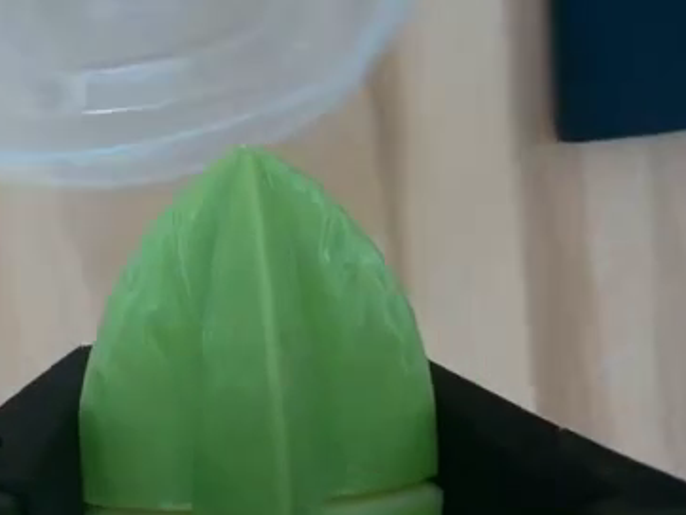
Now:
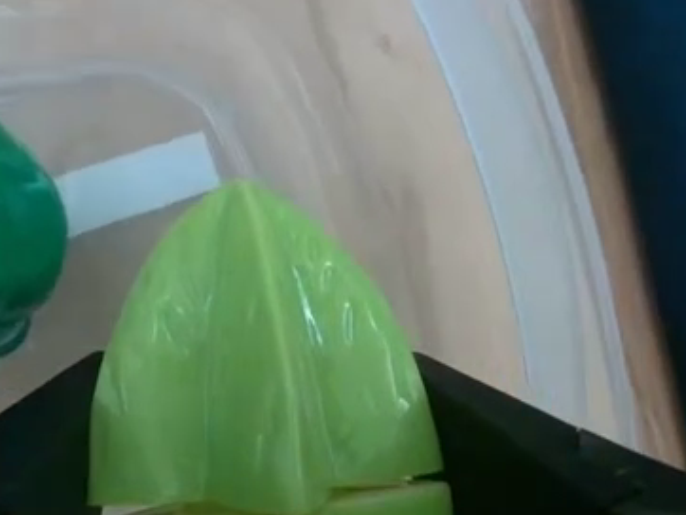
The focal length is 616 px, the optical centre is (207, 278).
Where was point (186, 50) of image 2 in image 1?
out of view
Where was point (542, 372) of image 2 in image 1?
out of view
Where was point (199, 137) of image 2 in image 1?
out of view
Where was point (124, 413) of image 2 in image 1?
moved
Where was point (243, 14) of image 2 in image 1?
out of view
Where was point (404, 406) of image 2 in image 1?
moved
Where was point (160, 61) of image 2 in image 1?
out of view
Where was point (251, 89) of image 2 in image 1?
out of view
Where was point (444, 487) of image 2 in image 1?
on the gripper
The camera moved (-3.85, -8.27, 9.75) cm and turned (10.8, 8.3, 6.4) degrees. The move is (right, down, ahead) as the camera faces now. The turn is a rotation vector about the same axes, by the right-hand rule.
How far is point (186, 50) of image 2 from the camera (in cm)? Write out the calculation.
In image 1: out of view, so can't triangulate
Depth by eye ≈ 11.4 cm
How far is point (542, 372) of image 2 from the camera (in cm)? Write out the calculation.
In image 1: out of view, so can't triangulate
Depth by eye ≈ 12.6 cm
